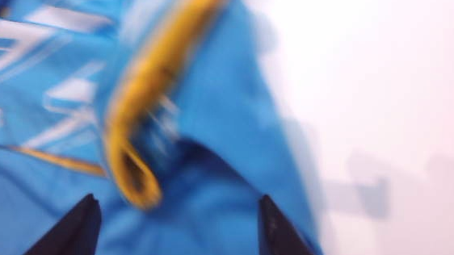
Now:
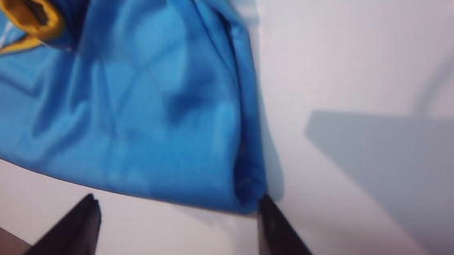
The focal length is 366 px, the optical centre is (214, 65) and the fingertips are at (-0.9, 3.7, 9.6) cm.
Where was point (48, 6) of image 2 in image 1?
[153, 182]
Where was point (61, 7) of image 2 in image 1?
[162, 183]
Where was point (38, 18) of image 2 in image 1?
[135, 183]
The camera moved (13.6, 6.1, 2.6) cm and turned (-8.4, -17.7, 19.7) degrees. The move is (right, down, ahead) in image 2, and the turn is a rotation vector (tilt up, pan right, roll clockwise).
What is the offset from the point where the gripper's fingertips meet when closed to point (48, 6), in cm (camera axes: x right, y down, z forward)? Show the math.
Match in image 1: (153, 182)
Lens distortion: small
Corrected for the turn = (153, 182) rotated by (8.4, 17.7, -19.7) degrees = (298, 121)
Parallax in x = 298 - 48 = 250 px
Pixels from centre = 298 - 214 = 84 px
Depth = (focal length * move right - pixels from centre * move ahead) / parallax = (366 * 13.6 - 84 * 2.6) / 250 = (4977.6 - 218.4) / 250 = 4759.2 / 250 = 19.0 cm
Right of the camera = (x - centre x) * depth / focal length = (48 - 214) * 19.0 / 366 = -8.6 cm
Down from the camera = (y - centre y) * depth / focal length = (6 - 65) * 19.0 / 366 = -3.1 cm
Offset = (right, down, depth) - fingertips = (-8.6, -3.1, 19.0) - (-0.9, 3.7, 9.6) = (-7.7, -6.8, 9.4) cm
Would the fingertips close on that exact spot? no
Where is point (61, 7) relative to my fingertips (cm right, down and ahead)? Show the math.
Match in image 1: (162, 183)
Lens distortion: small
Corrected for the turn = (162, 183) rotated by (8.4, 17.7, -19.7) degrees = (307, 119)
Parallax in x = 307 - 61 = 246 px
Pixels from centre = 307 - 214 = 93 px
Depth = (focal length * move right - pixels from centre * move ahead) / parallax = (366 * 13.6 - 93 * 2.6) / 246 = (4977.6 - 241.8) / 246 = 4735.8 / 246 = 19.3 cm
Right of the camera = (x - centre x) * depth / focal length = (61 - 214) * 19.3 / 366 = -8.1 cm
Down from the camera = (y - centre y) * depth / focal length = (7 - 65) * 19.3 / 366 = -3.1 cm
Offset = (right, down, depth) - fingertips = (-8.1, -3.1, 19.3) - (-0.9, 3.7, 9.6) = (-7.2, -6.8, 9.7) cm
Would the fingertips close on that exact spot? no
